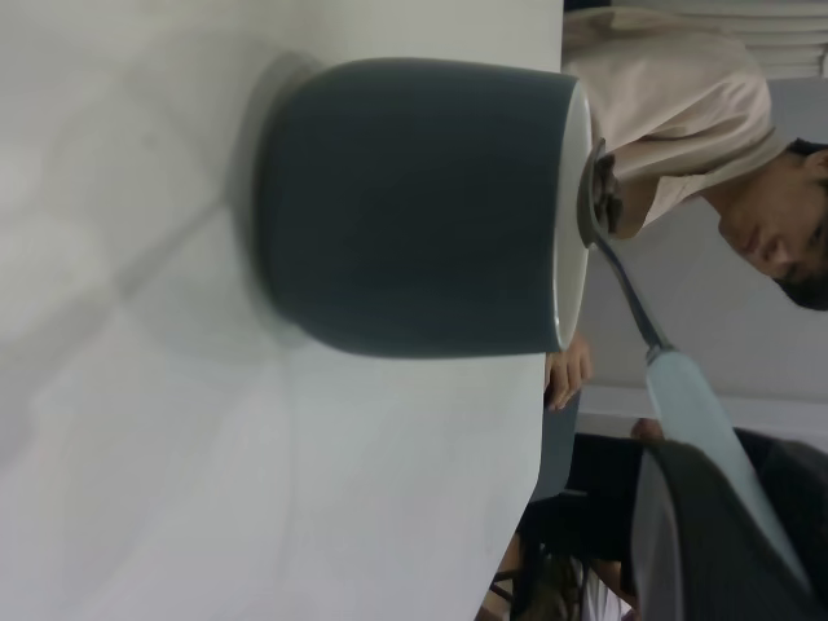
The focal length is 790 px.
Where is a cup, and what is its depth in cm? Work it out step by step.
Position in the image: (415, 221)
Edges: (420, 358), (423, 60)
Apparent size = √((423 − 420)² + (358 − 60)²) = 298 px
Physical size ≈ 9.0 cm
Depth = focal length × physical size / apparent size = 790 × 9.0 / 298 = 23.9 cm
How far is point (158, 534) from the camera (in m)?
0.207
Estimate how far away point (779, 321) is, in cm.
138.9
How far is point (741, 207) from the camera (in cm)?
103.6
